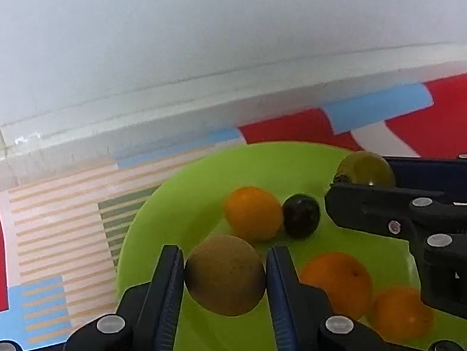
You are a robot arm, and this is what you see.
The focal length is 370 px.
distance the green plate seen at <151, 229> and the round brownish-yellow fruit seen at <225, 276>
Tell me briefly.
Answer: Roughly 12.4 cm.
Before I pick it up, is the small dark fruit seen at <300, 214> wider than 4.1 cm? Return a boolean.
Answer: false
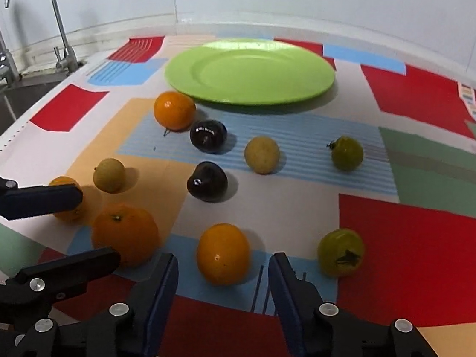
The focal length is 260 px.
distance the green plate seen at <249, 71> and the large orange seen at <126, 235>
Tell me briefly.
Answer: Roughly 27.7 cm.
Before I pick it up, is the smaller orange seen at <224, 253> wider than 5 cm? Return a boolean.
Answer: false
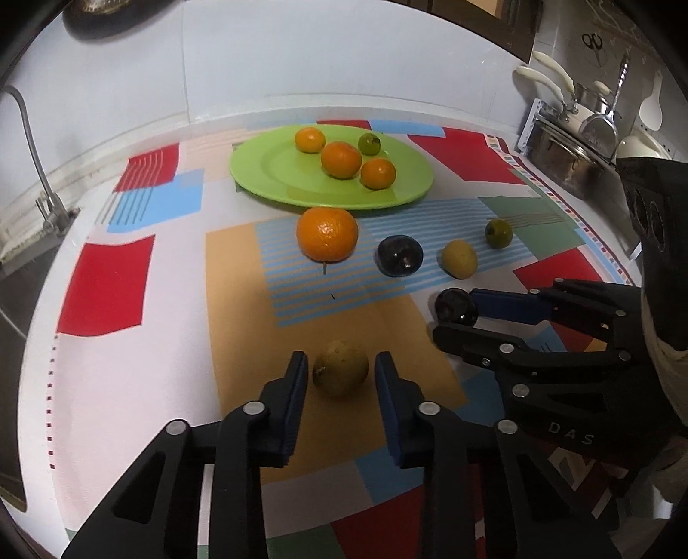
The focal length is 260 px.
distance the green fruit seen at <499, 232> and the patterned mat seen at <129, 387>
Tell me briefly.
Answer: Roughly 29.8 cm.
